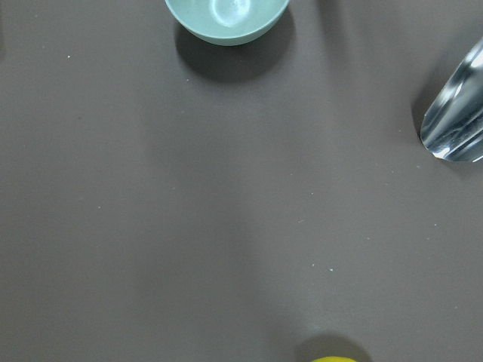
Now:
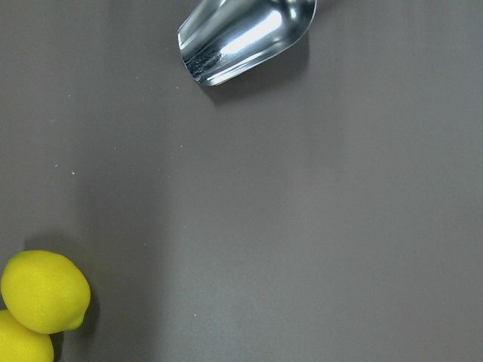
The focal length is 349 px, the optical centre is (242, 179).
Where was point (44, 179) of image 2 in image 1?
[303, 278]
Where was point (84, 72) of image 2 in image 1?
[322, 166]
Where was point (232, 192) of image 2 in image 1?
out of view
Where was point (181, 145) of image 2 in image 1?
[434, 224]
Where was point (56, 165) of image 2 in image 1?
[312, 263]
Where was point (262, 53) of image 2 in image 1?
out of view
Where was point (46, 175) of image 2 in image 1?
[304, 274]
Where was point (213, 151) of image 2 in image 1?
[469, 224]
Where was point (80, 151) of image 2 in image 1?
[333, 246]
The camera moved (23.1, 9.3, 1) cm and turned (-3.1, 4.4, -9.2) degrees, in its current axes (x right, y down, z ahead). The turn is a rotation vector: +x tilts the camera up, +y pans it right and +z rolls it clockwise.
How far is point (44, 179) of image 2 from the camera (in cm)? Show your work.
Match in image 1: (303, 278)
Lens distortion: small
Corrected for the turn = (303, 278) rotated by (3.1, -4.4, 9.2) degrees = (260, 263)
Parallax in x = 260 - 44 = 216 px
Pixels from centre = 260 - 242 = 18 px
Depth = (focal length * move right - pixels from centre * move ahead) / parallax = (349 * 23.1 - 18 * 1) / 216 = (8061.9 - 18) / 216 = 8043.9 / 216 = 37.2 cm
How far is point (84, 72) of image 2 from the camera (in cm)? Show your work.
Match in image 1: (322, 166)
Lens distortion: small
Corrected for the turn = (322, 166) rotated by (3.1, -4.4, 9.2) degrees = (297, 158)
Parallax in x = 297 - 84 = 213 px
Pixels from centre = 297 - 242 = 55 px
Depth = (focal length * move right - pixels from centre * move ahead) / parallax = (349 * 23.1 - 55 * 1) / 213 = (8061.9 - 55) / 213 = 8006.9 / 213 = 37.6 cm
